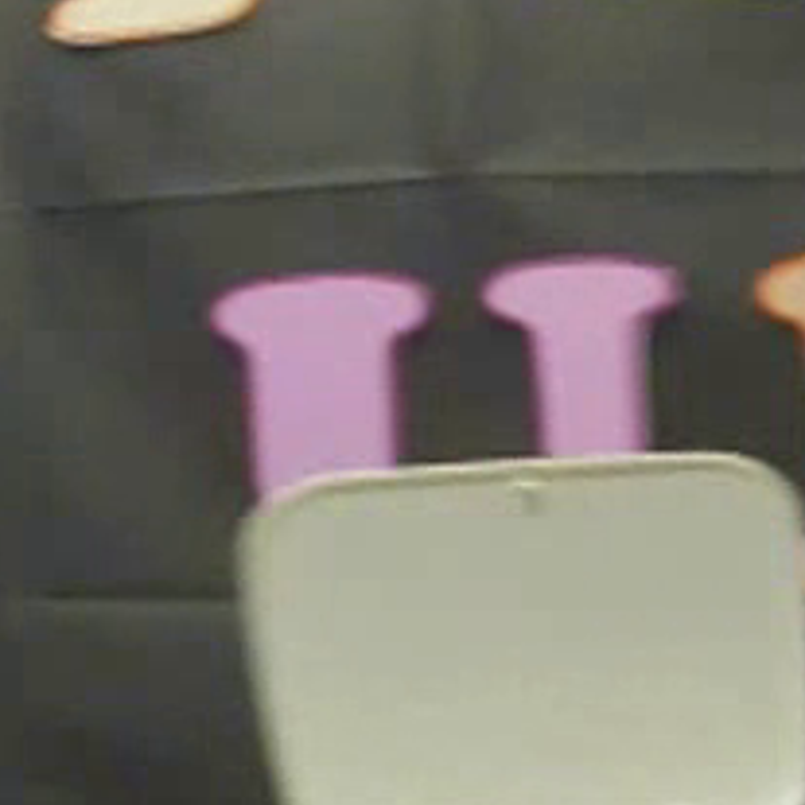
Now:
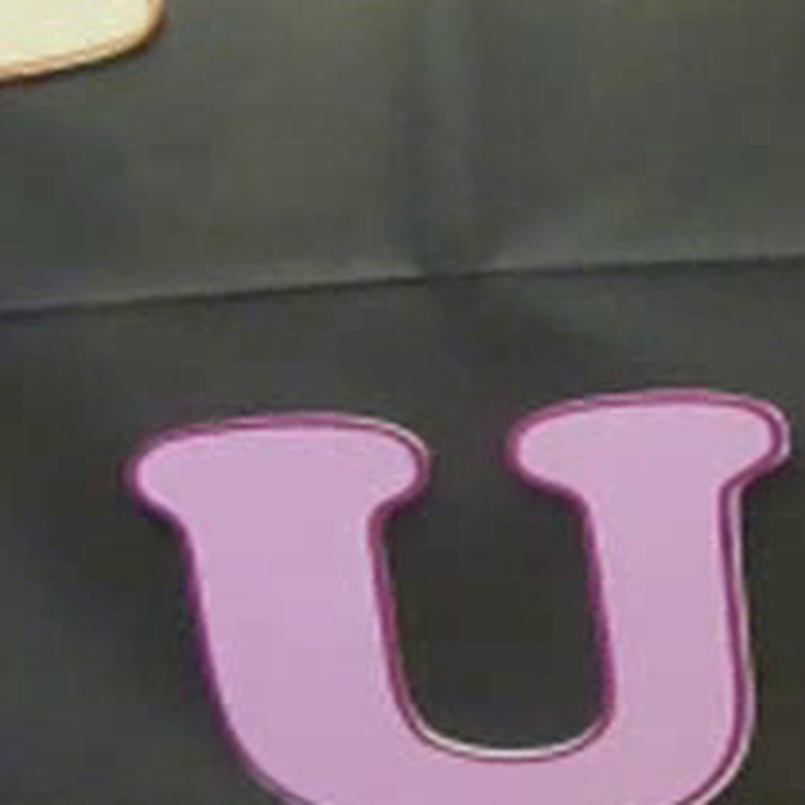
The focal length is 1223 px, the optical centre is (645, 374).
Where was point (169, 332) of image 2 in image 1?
[243, 215]
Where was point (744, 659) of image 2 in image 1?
[643, 444]
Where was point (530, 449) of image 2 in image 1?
[499, 294]
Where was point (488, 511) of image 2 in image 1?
[468, 337]
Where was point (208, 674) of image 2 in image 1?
[255, 459]
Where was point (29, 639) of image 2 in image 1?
[125, 432]
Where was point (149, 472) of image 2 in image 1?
[226, 312]
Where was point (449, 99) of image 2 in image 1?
[453, 63]
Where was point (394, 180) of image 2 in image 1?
[413, 117]
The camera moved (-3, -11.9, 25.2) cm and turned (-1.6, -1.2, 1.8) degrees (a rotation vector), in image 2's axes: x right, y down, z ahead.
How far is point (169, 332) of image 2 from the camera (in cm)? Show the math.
Same point in image 1: (243, 215)
Lens distortion: too large to triangulate
Depth by eye ≈ 57.7 cm
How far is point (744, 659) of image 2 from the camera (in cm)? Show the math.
Same point in image 1: (643, 444)
Lens distortion: too large to triangulate
Depth by eye ≈ 55.6 cm
